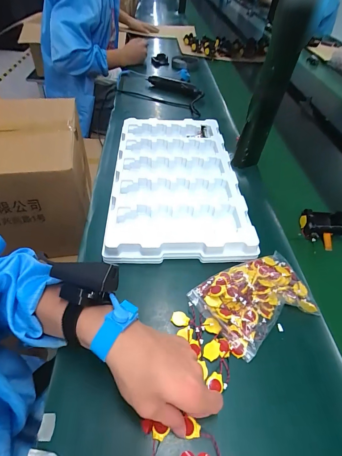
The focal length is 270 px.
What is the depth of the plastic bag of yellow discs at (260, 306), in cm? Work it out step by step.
Opposite edges: (203, 315), (285, 259)
Real size ≈ 14.2 cm
Apparent size = √((285 - 203)² + (315 - 259)²) = 99 px
Depth = focal length × real size / apparent size = 270 × 14.2 / 99 = 38.7 cm
